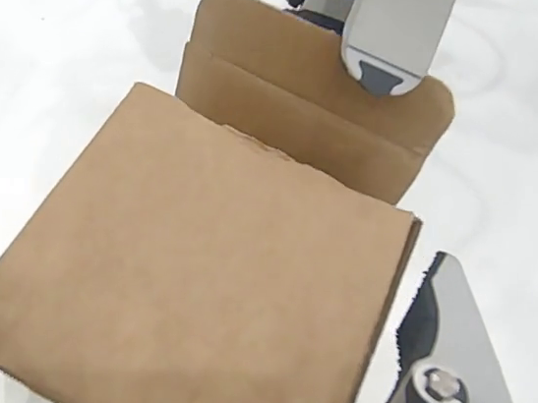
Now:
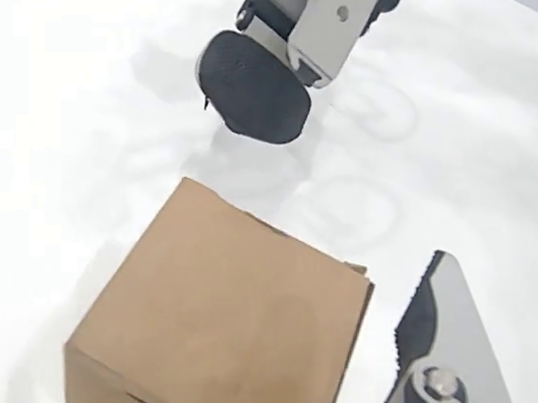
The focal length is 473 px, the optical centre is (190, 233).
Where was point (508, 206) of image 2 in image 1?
out of view
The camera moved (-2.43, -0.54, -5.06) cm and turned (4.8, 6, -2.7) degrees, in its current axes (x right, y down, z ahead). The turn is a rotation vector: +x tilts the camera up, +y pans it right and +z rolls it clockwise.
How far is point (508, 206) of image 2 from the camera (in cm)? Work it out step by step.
Same point in image 1: out of view, so can't triangulate
Depth by eye ≈ 33.9 cm
